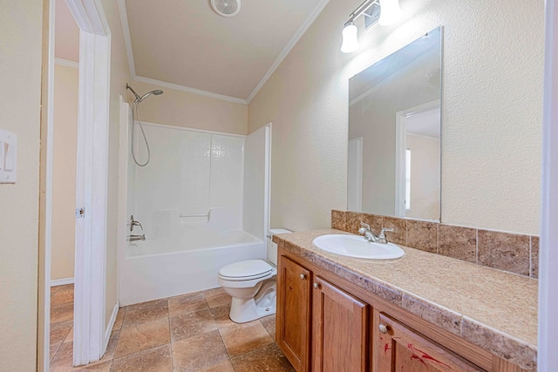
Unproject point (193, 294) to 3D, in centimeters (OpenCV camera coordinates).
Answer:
(-87, 112, 229)

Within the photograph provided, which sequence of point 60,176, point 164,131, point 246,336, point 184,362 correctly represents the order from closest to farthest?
point 184,362 → point 246,336 → point 60,176 → point 164,131

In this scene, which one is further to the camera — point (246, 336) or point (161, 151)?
point (161, 151)

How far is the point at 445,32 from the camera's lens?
3.48 feet

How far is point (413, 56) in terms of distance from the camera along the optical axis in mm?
1201

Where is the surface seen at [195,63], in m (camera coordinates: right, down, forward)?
(-0.94, -1.39, 2.50)

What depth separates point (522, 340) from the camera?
46cm

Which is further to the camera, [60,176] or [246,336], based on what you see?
[60,176]

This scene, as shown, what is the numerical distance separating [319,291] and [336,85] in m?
1.46

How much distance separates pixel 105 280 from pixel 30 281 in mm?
1025

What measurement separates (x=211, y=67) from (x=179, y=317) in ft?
8.51

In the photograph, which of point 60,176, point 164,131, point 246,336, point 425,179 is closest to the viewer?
point 425,179

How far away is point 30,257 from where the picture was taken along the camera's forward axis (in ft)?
2.01

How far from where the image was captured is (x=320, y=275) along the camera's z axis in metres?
1.06

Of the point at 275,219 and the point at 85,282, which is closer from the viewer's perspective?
the point at 85,282

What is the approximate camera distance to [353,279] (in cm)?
85

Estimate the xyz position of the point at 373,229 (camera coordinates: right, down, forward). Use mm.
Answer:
(593, 273, 1392)

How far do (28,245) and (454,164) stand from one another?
5.16 ft

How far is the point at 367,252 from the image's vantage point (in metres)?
1.23

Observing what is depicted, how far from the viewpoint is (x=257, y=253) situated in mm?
2678

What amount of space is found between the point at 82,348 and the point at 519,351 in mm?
2029

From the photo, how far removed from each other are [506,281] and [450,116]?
714mm

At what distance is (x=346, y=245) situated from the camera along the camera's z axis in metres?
1.35
